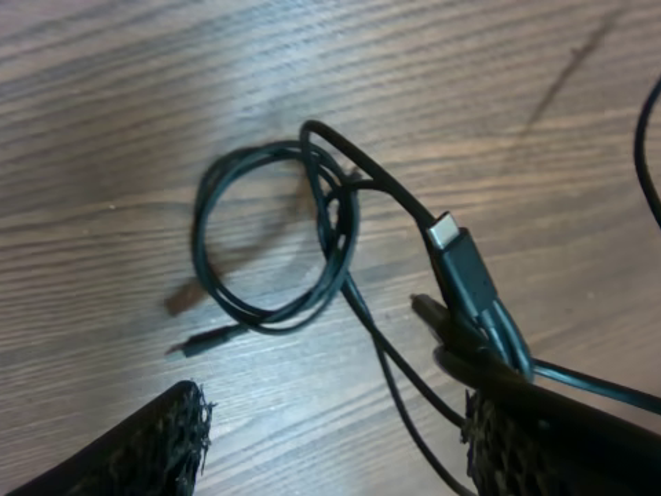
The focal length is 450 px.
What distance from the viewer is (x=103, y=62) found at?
217 mm

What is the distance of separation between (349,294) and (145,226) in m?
0.129

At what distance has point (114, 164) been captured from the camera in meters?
0.233

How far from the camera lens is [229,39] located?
0.226 meters

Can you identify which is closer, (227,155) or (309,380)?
(227,155)

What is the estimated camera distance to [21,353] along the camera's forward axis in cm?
25.4

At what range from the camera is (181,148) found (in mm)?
238

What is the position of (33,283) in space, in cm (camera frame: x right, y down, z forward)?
(-15.9, 1.9, 24.2)

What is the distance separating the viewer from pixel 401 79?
254 millimetres

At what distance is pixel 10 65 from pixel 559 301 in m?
0.373

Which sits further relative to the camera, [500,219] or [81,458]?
[500,219]

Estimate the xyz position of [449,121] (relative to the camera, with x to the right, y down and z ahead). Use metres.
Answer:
(0.072, -0.077, 0.270)

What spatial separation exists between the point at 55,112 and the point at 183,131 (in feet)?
0.194

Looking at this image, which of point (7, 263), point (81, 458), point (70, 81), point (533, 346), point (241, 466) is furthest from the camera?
point (533, 346)

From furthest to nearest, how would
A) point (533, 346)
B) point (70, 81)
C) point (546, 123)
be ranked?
point (533, 346), point (546, 123), point (70, 81)

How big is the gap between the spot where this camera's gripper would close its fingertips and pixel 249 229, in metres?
0.179

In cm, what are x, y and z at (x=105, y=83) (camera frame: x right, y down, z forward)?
(-11.0, -8.0, 22.0)

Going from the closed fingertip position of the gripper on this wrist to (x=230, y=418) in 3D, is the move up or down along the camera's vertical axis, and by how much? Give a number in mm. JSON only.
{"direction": "down", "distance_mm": 81}

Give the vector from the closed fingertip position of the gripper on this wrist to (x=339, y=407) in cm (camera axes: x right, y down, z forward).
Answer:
(0.5, 8.1, 22.7)

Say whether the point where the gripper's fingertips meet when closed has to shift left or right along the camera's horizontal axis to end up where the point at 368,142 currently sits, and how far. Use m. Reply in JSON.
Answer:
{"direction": "right", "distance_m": 0.021}

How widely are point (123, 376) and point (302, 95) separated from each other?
0.197m

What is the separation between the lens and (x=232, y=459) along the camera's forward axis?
314mm

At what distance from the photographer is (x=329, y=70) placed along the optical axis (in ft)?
0.797

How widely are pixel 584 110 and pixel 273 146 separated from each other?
0.207m

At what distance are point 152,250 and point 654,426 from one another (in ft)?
1.585

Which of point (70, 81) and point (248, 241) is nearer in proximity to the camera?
point (70, 81)

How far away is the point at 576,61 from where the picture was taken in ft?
0.908
